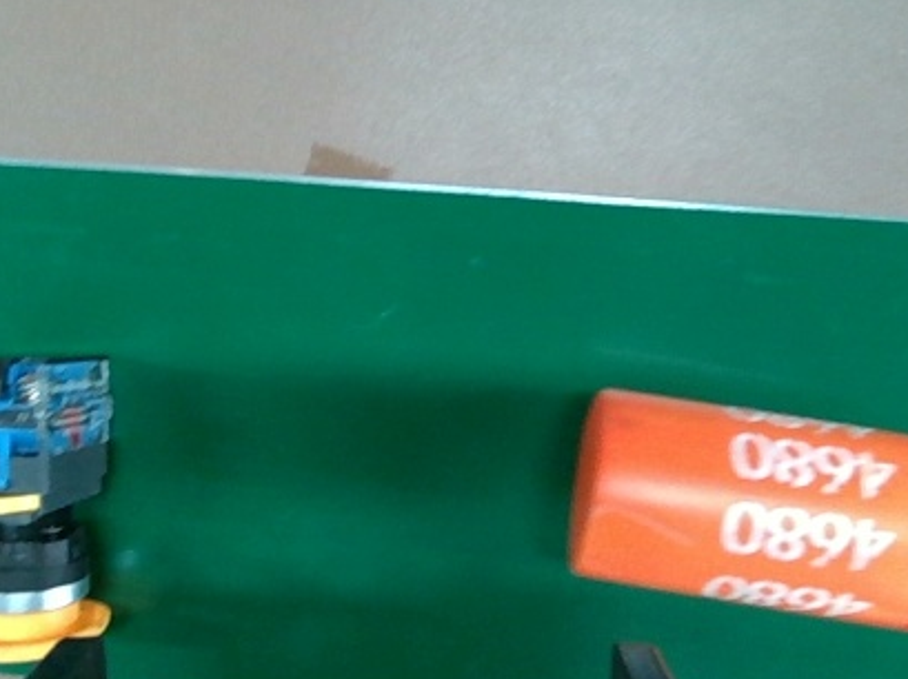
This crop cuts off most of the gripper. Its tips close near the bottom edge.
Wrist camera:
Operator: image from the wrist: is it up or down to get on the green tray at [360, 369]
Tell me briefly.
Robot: Go up to aim at the green tray at [360, 369].
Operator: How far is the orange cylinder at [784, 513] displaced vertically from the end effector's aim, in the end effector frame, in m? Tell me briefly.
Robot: Nudge it 0.024 m up.
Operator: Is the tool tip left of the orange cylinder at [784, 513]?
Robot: Yes
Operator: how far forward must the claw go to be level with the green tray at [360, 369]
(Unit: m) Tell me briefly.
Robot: Roughly 0.073 m.
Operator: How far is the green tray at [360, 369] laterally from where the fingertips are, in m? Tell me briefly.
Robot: For the green tray at [360, 369]: 0.005 m left.
